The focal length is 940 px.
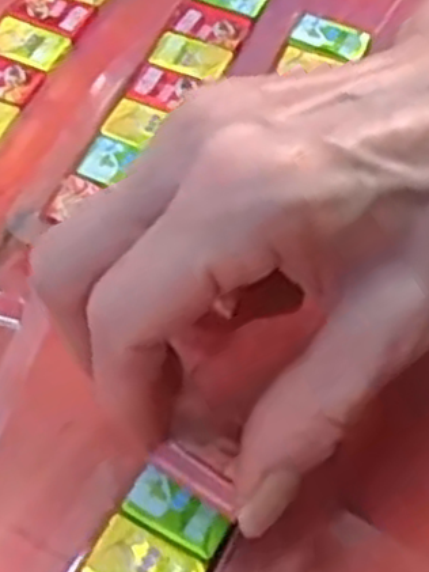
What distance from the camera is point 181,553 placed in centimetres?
22.8

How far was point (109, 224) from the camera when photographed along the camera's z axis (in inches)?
7.76

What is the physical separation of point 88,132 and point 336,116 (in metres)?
0.12

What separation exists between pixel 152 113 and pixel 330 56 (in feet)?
0.21

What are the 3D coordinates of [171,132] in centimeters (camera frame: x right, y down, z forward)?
(-0.9, -3.2, 19.0)

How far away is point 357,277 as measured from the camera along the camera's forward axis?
0.20m

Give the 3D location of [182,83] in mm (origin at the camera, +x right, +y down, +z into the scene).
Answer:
(-10, -66, 301)

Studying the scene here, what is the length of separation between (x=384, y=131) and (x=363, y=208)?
0.02 metres

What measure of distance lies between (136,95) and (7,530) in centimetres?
13.8

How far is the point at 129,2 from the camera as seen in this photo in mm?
323

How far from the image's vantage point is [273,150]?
0.18 meters

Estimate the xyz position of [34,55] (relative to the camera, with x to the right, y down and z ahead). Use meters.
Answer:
(-0.060, -0.077, 0.306)

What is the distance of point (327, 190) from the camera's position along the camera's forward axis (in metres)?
0.18

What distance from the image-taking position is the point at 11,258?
27.4 centimetres

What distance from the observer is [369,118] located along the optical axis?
0.19 m

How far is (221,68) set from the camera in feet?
1.01
